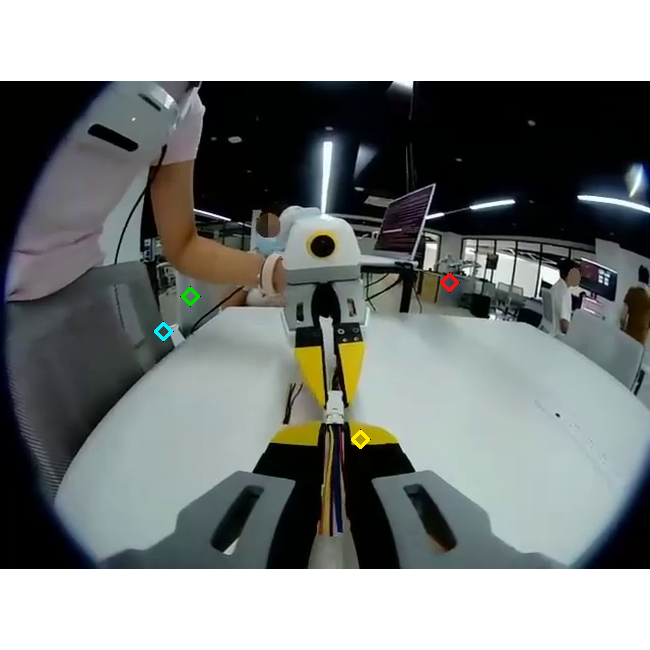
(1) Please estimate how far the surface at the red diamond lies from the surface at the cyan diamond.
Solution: 543.8 centimeters.
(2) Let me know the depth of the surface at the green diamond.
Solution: 80.9 centimeters.
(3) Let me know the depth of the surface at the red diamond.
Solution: 456.9 centimeters.
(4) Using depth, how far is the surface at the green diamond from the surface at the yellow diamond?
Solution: 98.6 centimeters.
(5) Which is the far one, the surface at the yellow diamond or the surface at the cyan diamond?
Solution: The surface at the cyan diamond.
